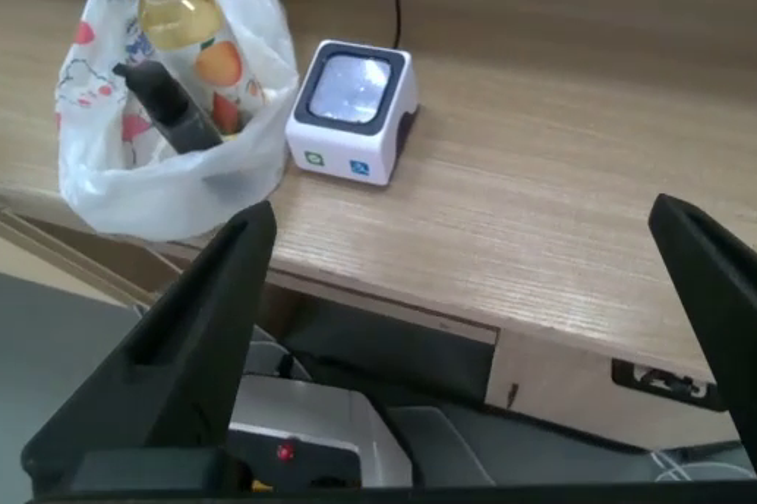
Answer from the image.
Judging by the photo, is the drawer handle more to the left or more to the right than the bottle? right
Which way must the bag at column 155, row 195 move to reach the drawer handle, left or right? right
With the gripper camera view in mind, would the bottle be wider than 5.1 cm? No.
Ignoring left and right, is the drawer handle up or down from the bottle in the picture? down
